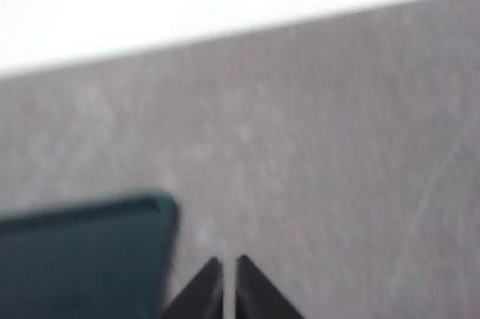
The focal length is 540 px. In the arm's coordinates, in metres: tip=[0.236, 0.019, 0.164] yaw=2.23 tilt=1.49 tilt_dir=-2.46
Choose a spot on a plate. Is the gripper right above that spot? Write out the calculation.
Plate: pixel (4, 304)
Where the gripper would land: below the picture
Error right in the picture ≈ -0.180 m
Error up in the picture ≈ 0.171 m
Picture right, in the arm's axes = (cos(yaw), sin(yaw)) = (cos(2.23), sin(2.23)) = (-0.612, 0.790)
Picture up, in the arm's axes = (-sin(yaw), cos(yaw)) = (-0.790, -0.612)
Move = error right × picture right + error up × picture up = -0.180 × (-0.612, 0.790) + 0.171 × (-0.790, -0.612) = (-0.025, -0.247) m
New position = tip + move = (0.236, 0.019) + (-0.025, -0.247) = (0.211, -0.228) m
Distance to move = √((-0.025)² + (-0.247)²) = 0.248 m
Lined up (within 0.02 m)? 0.248 ≥ 0.02, so no
